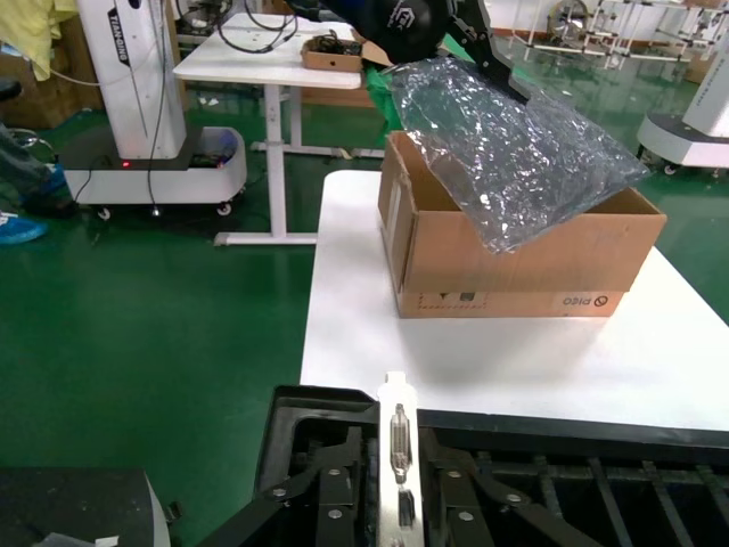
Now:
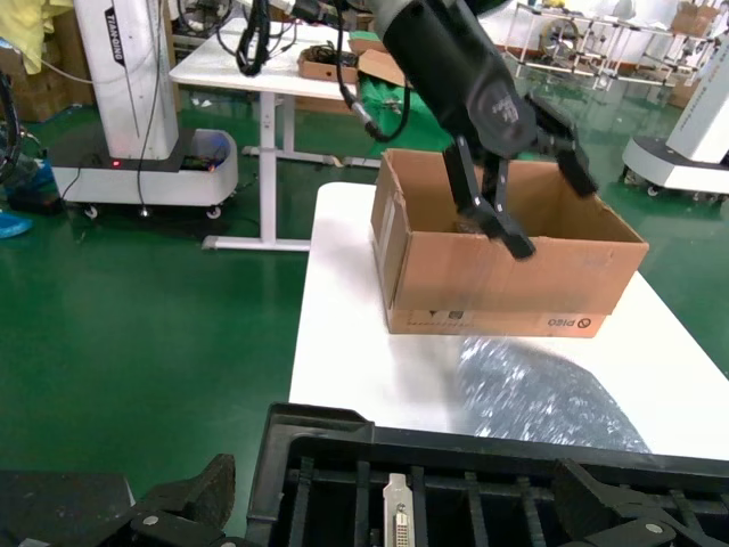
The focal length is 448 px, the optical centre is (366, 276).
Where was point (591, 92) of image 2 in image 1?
[603, 72]
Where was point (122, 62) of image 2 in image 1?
[127, 62]
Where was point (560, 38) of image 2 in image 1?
[569, 18]
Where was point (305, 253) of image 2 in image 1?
[315, 244]
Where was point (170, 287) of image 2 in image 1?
[183, 285]
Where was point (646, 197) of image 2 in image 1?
[663, 176]
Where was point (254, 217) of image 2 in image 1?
[264, 212]
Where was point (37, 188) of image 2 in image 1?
[50, 193]
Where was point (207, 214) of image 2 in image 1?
[218, 211]
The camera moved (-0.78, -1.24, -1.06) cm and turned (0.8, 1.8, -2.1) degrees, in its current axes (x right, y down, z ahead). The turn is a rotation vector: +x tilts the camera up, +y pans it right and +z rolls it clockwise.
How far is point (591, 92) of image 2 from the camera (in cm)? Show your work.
In image 1: (603, 72)
Lens distortion: small
Without the rotation = (603, 72) rotated by (-0.8, -1.8, 2.1) degrees = (591, 91)
Disparity in y = 91 - 92 = -1 px, too small to triangulate
Depth by eye: about 527.4 cm
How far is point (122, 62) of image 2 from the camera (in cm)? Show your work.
In image 1: (127, 62)
Lens distortion: small
Without the rotation = (127, 62) rotated by (-0.8, -1.8, 2.1) degrees = (118, 57)
Disparity in y = 57 - 62 = -5 px, too small to triangulate
Depth by eye: about 163.5 cm
